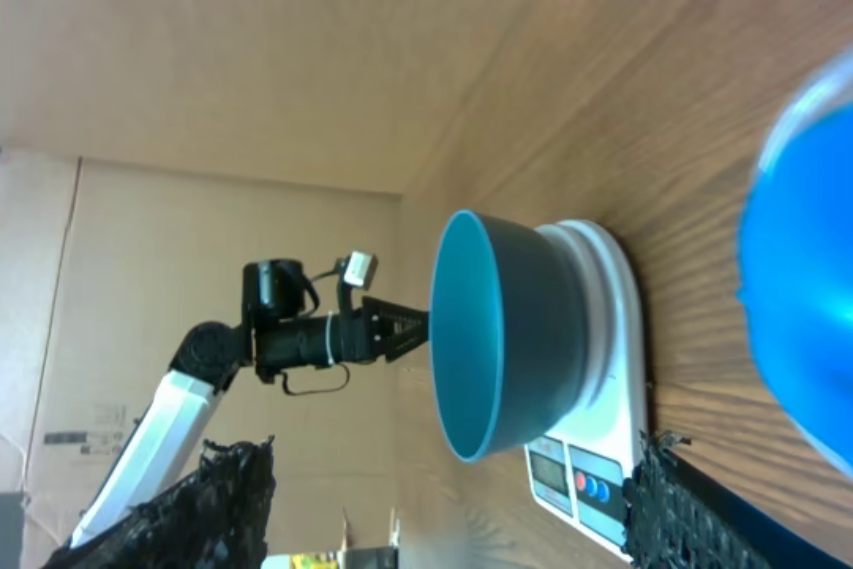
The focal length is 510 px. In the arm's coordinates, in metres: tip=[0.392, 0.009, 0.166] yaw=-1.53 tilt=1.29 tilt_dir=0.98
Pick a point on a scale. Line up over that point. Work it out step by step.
Scale: pixel (585, 455)
Spot straight below the gripper: right of the image
Error right in the image ≈ -0.215 m
Error up in the image ≈ -0.035 m
Image right, in the arm's axes = (cos(yaw), sin(yaw)) = (cos(-1.53), sin(-1.53)) = (0.041, -0.999)
Image up, in the arm's axes = (-sin(yaw), cos(yaw)) = (0.999, 0.041)
Move = error right * image right + error up * image up = -0.215 * (0.041, -0.999) + (-0.035) * (0.999, 0.041) = (-0.044, 0.213) m
Goal = tip + move = (0.392, 0.009) + (-0.044, 0.213) = (0.348, 0.222) m
Length of the move = sqrt((-0.044)^2 + 0.213^2) = 0.217 m
Lined up to begin with (within 0.02 m)? 0.217 >= 0.02, so no
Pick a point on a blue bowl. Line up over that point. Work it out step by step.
Blue bowl: pixel (507, 337)
Spot straight below the gripper: right of the image
Error right in the image ≈ -0.153 m
Error up in the image ≈ 0.036 m
Image right, in the arm's axes = (cos(yaw), sin(yaw)) = (cos(-1.53), sin(-1.53)) = (0.041, -0.999)
Image up, in the arm's axes = (-sin(yaw), cos(yaw)) = (0.999, 0.041)
Move = error right * image right + error up * image up = -0.153 * (0.041, -0.999) + 0.036 * (0.999, 0.041) = (0.030, 0.154) m
Goal = tip + move = (0.392, 0.009) + (0.030, 0.154) = (0.422, 0.163) m
Length of the move = sqrt(0.030^2 + 0.154^2) = 0.157 m
Lined up to begin with (within 0.02 m)? 0.157 >= 0.02, so no
